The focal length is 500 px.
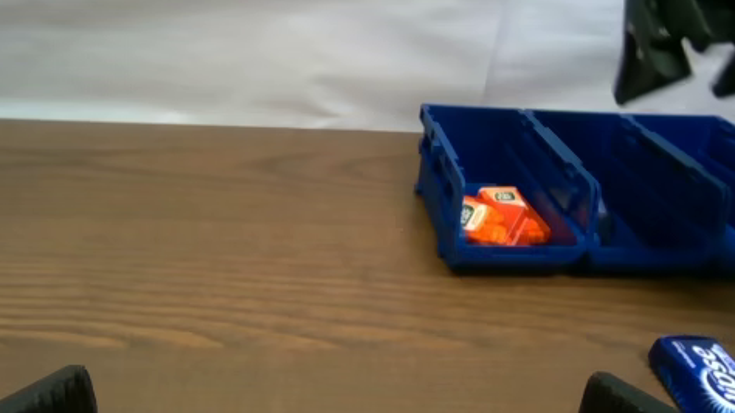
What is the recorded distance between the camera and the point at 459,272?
0.392 meters

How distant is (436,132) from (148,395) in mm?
283

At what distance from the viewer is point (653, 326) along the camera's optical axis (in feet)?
1.189

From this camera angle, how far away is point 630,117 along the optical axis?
0.485 m

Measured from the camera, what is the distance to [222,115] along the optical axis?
1.883 ft

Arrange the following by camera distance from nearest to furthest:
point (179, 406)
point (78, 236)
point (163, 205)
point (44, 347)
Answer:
point (179, 406) → point (44, 347) → point (78, 236) → point (163, 205)

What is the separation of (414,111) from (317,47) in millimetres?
135

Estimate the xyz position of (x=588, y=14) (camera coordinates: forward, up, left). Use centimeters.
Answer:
(55.9, 20.5, -23.5)

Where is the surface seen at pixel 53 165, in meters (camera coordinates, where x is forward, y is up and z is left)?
(0.470, 0.041, 0.309)

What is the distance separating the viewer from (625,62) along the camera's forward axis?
1.084 feet

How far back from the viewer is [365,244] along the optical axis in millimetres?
412

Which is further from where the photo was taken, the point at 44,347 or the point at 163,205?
the point at 163,205

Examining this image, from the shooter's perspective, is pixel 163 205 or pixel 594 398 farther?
pixel 163 205

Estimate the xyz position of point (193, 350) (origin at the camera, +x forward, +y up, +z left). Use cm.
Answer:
(30.0, -8.8, 10.8)

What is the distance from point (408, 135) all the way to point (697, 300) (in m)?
0.327

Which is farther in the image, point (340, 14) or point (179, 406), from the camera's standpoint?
point (340, 14)

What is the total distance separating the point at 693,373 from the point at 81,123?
0.605 m

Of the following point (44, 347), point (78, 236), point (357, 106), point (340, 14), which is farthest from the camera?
point (357, 106)

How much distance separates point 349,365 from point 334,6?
1.241 ft

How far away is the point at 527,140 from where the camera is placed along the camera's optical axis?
1.490 feet

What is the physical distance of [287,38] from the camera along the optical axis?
53.7 centimetres

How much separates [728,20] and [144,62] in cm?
50.5

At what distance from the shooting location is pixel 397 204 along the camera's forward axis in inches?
18.56
